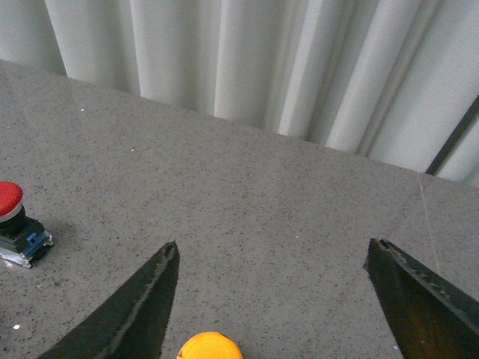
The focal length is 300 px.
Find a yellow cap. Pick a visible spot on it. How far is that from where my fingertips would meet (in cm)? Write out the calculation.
Where the fingertips would meet: pixel (263, 249), depth ≈ 10.0 cm
Yellow cap: pixel (209, 347), depth ≈ 17.1 cm
Ahead = object depth − fingertip depth = 17.1 − 10.0 = 7.1 cm
Right of the fingertips ≈ -2.6 cm
Down from the fingertips ≈ 7.3 cm
Distance = √(ahead² + right² + down²) = √(7.1² + (-2.6)² + 7.3²) = 10.5 cm
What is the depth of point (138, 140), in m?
0.436
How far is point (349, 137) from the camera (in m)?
0.475
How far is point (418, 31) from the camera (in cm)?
38.1
